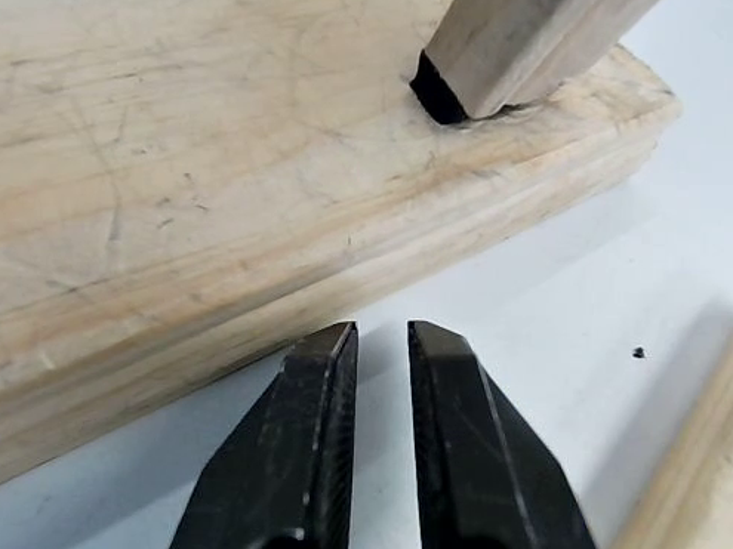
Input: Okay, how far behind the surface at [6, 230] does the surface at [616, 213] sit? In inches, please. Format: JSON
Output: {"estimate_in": 2.3}
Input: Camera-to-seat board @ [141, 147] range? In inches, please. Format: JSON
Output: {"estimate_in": 3.6}
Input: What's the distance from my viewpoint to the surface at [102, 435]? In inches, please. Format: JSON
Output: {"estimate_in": 3.4}
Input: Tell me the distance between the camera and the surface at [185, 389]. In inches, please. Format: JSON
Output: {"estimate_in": 3.6}
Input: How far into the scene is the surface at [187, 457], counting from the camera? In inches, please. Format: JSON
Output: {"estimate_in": 3.4}
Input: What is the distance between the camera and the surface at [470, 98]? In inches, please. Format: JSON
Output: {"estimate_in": 4.0}
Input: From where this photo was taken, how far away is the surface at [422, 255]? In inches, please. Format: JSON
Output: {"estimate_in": 4.0}
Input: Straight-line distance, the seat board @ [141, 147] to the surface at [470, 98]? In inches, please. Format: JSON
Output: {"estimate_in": 2.7}
